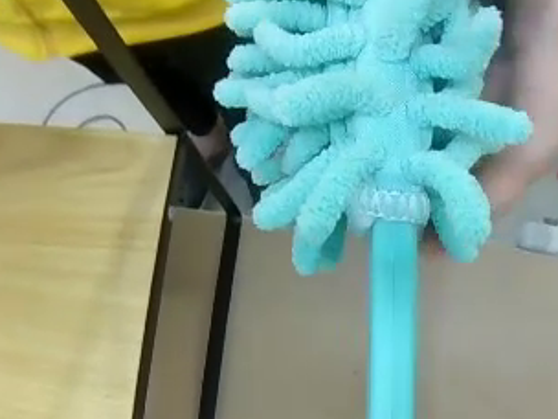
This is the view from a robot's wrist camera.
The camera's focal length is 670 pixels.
I'd like the distance from the camera to the spot at pixel (105, 296). Answer in a sentence. -> The camera is 0.302 m from the spot at pixel (105, 296).
Depth of the spot at pixel (283, 309) from the viewer? Tell me briefly. -> About 0.446 m from the camera.
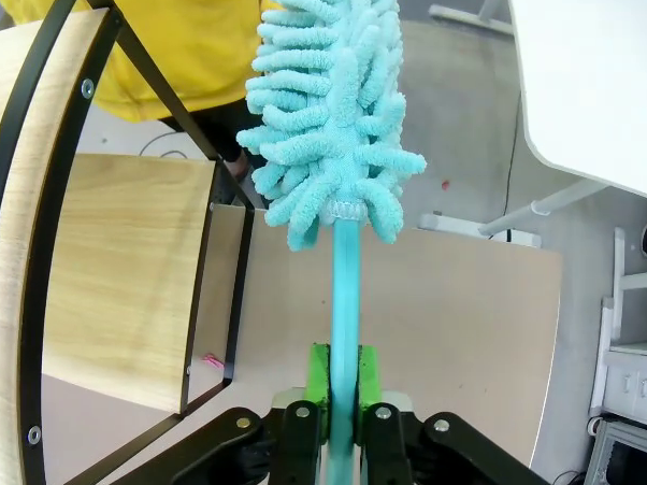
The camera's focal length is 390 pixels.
I'd like the distance from the camera to the spot at pixel (541, 79). Answer in a sentence. -> The camera is 0.420 m from the spot at pixel (541, 79).
Depth of the spot at pixel (353, 40) from the viewer? Tell me briefly. -> About 0.134 m from the camera.
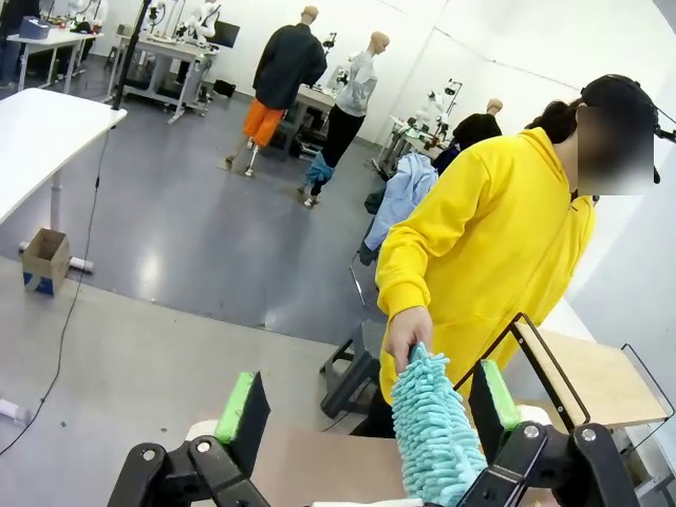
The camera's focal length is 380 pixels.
I'd like the distance from the camera to the spot at pixel (237, 353). Answer in a sentence. -> The camera is 1.852 m from the spot at pixel (237, 353).
Depth of the spot at pixel (462, 193) from the viewer? Tell me briefly. -> About 0.658 m from the camera.
